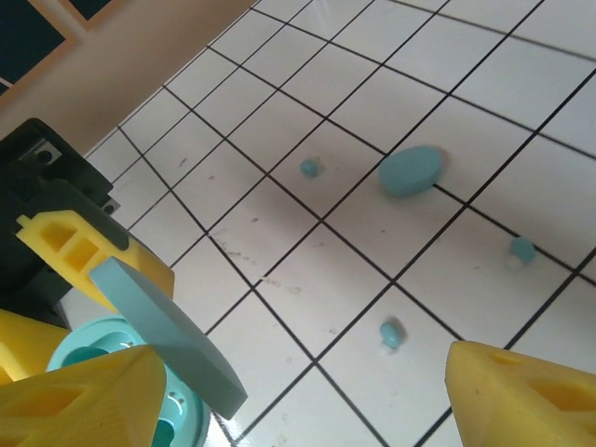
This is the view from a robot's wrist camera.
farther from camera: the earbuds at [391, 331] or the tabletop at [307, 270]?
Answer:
The tabletop.
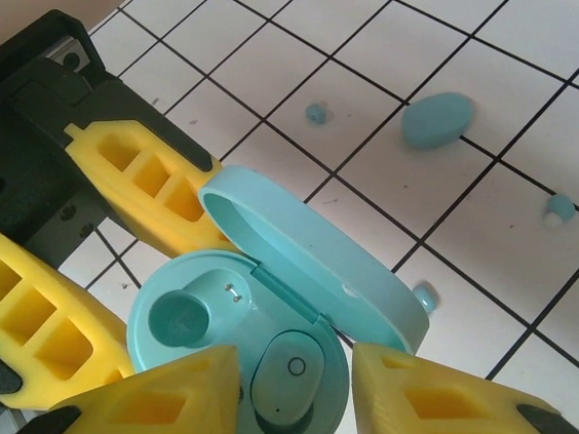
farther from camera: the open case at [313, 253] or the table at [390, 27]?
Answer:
The table.
